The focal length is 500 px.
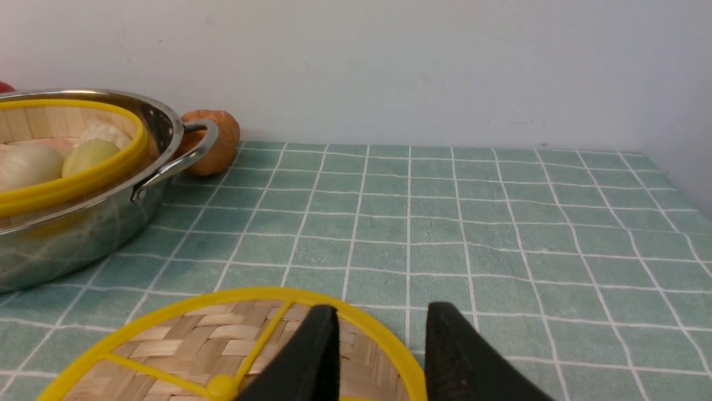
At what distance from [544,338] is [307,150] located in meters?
0.34

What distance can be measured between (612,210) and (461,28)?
227 mm

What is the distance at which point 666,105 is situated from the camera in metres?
0.54

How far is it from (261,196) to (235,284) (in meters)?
0.13

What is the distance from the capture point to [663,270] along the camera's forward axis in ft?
1.29

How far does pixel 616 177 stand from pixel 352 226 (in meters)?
0.28

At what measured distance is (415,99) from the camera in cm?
55.3

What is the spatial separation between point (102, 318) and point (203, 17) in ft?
1.05

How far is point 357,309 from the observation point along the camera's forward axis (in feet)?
1.12

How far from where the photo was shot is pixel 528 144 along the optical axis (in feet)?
1.88

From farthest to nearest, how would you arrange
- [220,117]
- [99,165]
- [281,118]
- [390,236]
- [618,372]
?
[281,118] → [220,117] → [390,236] → [99,165] → [618,372]

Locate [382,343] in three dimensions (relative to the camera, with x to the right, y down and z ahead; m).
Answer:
(0.010, 0.083, 0.312)

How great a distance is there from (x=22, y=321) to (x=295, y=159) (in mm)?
290

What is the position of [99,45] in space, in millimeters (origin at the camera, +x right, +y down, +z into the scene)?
(-289, -177, 547)

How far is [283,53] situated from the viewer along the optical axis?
1.755ft

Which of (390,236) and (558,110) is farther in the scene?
(558,110)

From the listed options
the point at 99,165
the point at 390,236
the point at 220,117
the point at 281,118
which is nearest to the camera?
the point at 99,165

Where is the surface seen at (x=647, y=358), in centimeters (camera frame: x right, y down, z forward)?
(17.7, 9.4, 32.1)

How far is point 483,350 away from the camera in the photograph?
0.300ft

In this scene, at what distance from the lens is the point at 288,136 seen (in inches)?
23.31

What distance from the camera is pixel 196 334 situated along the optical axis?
1.022 feet

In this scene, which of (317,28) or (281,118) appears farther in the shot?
(281,118)

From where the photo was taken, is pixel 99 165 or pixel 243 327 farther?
pixel 99 165
